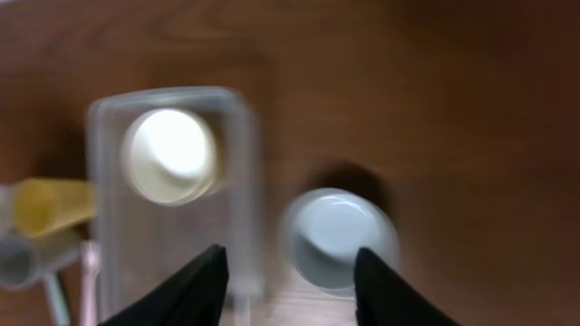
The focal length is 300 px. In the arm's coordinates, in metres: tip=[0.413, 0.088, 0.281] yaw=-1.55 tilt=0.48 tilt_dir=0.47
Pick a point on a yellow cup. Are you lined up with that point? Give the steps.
Yellow cup: at (53, 202)
Going straight down, the gripper lands at: (338, 188)
Gap right in the image: about -0.367 m
Gap up in the image: about -0.019 m
Image right, in the arm's axes = (cos(yaw), sin(yaw)) = (cos(-1.55), sin(-1.55)) = (0.021, -1.000)
Image up, in the arm's axes = (-sin(yaw), cos(yaw)) = (1.000, 0.021)
Move = gap right * image right + gap up * image up = -0.367 * (0.021, -1.000) + (-0.019) * (1.000, 0.021) = (-0.027, 0.367) m
Goal = tip + move = (0.413, 0.088) + (-0.027, 0.367) = (0.386, 0.455) m
Distance to move = sqrt((-0.027)^2 + 0.367^2) = 0.368 m
Lined up (within 0.02 m)? 0.368 >= 0.02, so no
